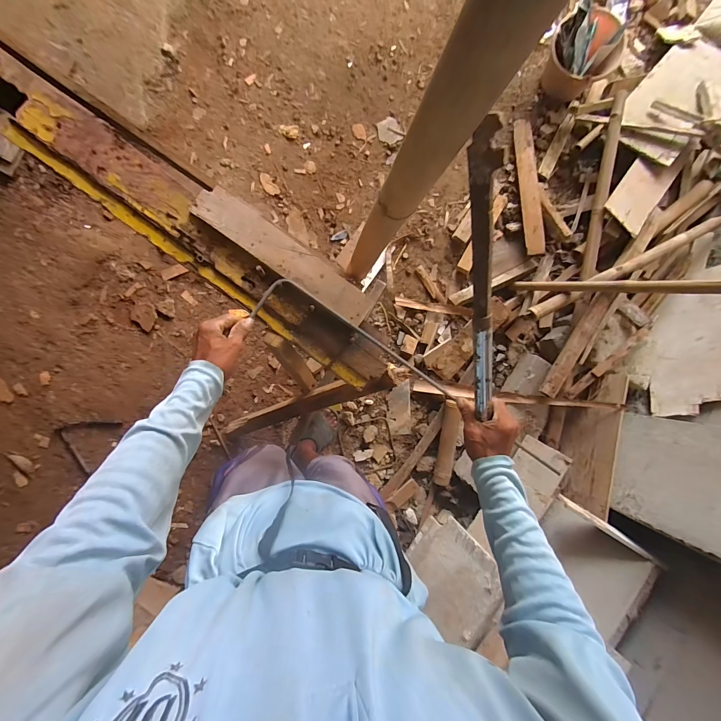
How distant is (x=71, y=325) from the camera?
1211mm

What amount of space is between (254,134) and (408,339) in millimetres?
1021

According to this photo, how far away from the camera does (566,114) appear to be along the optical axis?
4.786 ft

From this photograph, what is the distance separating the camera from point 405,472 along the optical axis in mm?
1412

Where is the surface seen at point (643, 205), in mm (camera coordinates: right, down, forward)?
(1098, -602, 1316)

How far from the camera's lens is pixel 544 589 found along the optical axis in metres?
0.406

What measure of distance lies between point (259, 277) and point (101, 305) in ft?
3.333

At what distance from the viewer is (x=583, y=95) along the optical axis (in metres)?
1.491

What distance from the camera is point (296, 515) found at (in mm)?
487

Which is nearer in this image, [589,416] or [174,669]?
[174,669]

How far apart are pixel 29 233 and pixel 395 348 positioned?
4.595ft

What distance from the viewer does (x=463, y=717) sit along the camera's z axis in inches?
8.58

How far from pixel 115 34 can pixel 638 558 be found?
8.077 feet

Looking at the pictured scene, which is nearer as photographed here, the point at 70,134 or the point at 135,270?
the point at 70,134

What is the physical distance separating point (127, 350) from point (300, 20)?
1.474 m

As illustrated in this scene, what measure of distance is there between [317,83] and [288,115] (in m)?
0.180

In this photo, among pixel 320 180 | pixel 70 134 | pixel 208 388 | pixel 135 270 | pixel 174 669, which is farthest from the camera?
pixel 320 180

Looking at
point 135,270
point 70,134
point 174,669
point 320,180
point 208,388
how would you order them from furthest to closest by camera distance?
point 320,180 > point 135,270 > point 70,134 > point 208,388 > point 174,669

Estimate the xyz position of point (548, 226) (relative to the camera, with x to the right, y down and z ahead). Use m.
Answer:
(0.766, -0.546, 1.379)

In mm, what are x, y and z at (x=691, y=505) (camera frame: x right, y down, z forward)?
(931, 408, 953)

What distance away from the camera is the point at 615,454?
1185 millimetres

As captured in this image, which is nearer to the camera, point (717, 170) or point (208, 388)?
point (208, 388)

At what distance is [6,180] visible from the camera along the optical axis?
1190 millimetres
